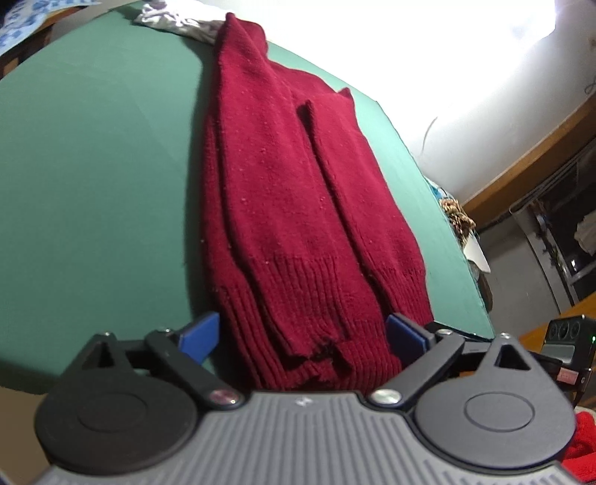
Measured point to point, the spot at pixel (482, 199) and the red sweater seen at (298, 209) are one thousand four hundred seventy-two millimetres apart.
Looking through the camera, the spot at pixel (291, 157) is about two hundred seventy-eight millimetres away.
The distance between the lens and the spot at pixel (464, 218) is seven hundred ninety-five millimetres.
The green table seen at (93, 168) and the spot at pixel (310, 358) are two hundred fourteen millimetres apart.
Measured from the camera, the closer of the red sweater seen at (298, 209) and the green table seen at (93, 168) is the green table.
